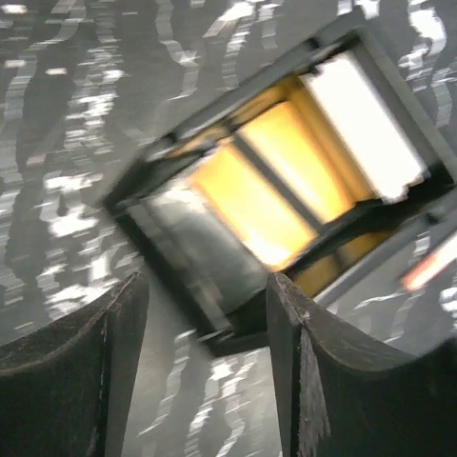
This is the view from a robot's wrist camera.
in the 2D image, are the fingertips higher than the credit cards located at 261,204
No.
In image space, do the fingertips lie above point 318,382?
Yes.
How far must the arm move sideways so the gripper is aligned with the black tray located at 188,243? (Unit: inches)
Roughly 0.6 inches left for the black tray located at 188,243.
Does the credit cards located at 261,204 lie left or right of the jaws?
I'd say right.
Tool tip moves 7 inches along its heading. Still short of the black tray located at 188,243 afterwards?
no
